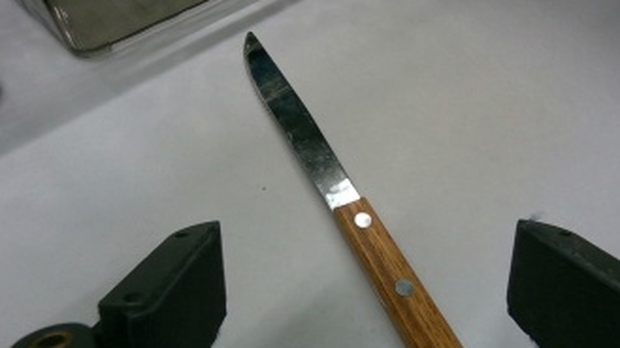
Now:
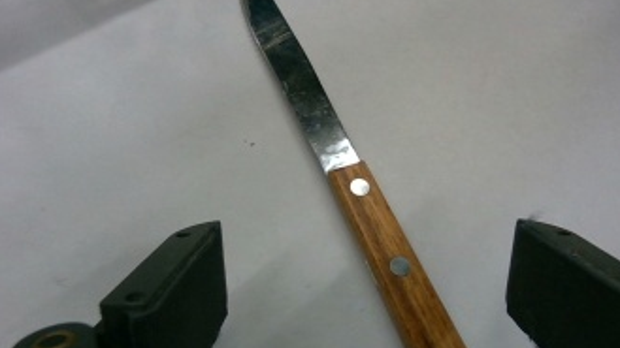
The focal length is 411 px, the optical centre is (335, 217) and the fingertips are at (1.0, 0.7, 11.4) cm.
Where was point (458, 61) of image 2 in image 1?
[440, 106]
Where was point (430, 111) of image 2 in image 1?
[419, 151]
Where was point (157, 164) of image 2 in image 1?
[180, 210]
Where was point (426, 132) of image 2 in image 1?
[417, 169]
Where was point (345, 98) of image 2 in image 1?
[344, 144]
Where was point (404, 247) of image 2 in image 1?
[406, 270]
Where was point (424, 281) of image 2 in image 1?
[427, 299]
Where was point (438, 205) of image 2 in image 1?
[433, 233]
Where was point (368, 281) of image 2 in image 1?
[376, 302]
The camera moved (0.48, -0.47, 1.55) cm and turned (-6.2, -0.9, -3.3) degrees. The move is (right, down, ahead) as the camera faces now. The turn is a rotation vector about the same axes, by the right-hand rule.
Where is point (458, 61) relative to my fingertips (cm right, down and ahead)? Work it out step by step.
Same point in image 1: (440, 106)
Lens distortion: small
Corrected for the turn = (440, 106) rotated by (6.2, 0.9, 3.3) degrees = (459, 63)
Parallax in y = 63 - 61 = 2 px, too small to triangulate
Depth ≈ 16.8 cm
Right of the camera = (x - centre x) · depth / focal length = (458 - 335) · 16.8 / 411 = 5.0 cm
Down from the camera = (y - centre y) · depth / focal length = (61 - 217) · 16.8 / 411 = -6.4 cm
From the fingertips = (right, down, depth) - fingertips = (5.0, -6.4, 16.8) - (1.0, 0.7, 11.4) = (4.0, -7.1, 5.4) cm
Between the fingers? no
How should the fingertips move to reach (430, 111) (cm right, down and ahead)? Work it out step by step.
Same point in image 1: (419, 151)
Lens distortion: small
Corrected for the turn = (419, 151) rotated by (6.2, 0.9, 3.3) degrees = (433, 109)
Parallax in x = 433 - 430 = 3 px, too small to triangulate
Depth ≈ 15.6 cm
Right of the camera = (x - centre x) · depth / focal length = (430 - 335) · 15.6 / 411 = 3.6 cm
Down from the camera = (y - centre y) · depth / focal length = (111 - 217) · 15.6 / 411 = -4.0 cm
From the fingertips = (right, down, depth) - fingertips = (3.6, -4.0, 15.6) - (1.0, 0.7, 11.4) = (2.6, -4.7, 4.2) cm
Between the fingers? no
